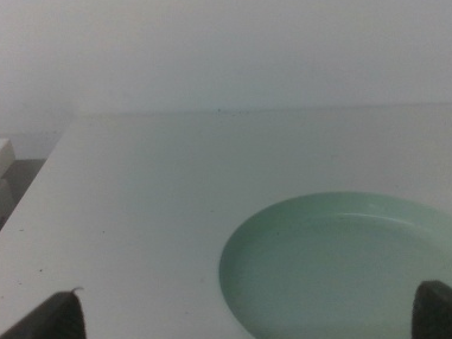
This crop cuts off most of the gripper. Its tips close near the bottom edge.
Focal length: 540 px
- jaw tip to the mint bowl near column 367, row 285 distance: 268 mm
